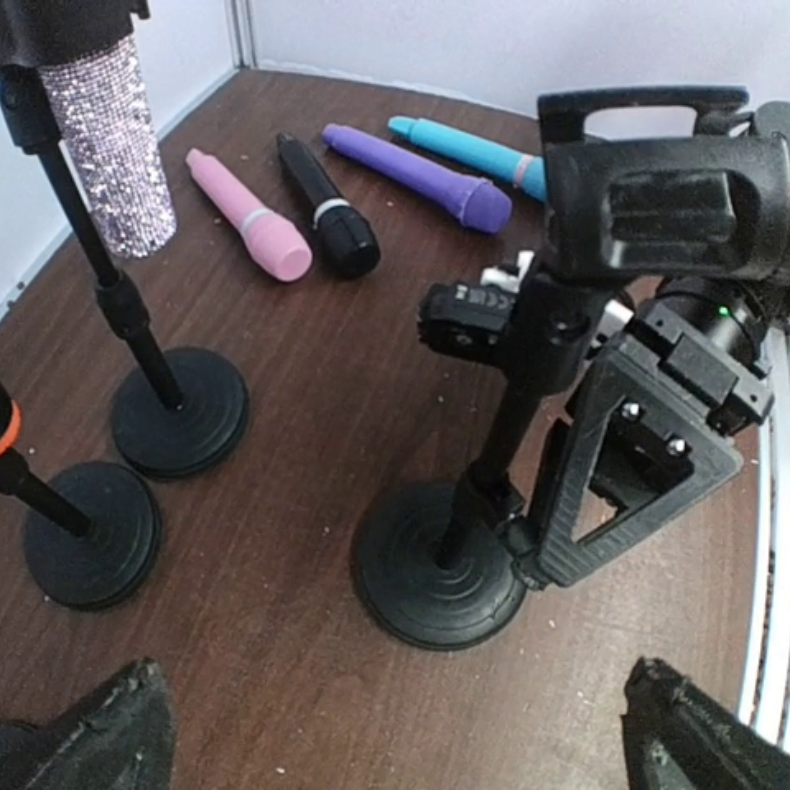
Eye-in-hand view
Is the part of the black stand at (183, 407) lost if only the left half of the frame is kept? no
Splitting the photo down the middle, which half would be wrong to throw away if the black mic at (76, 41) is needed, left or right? left
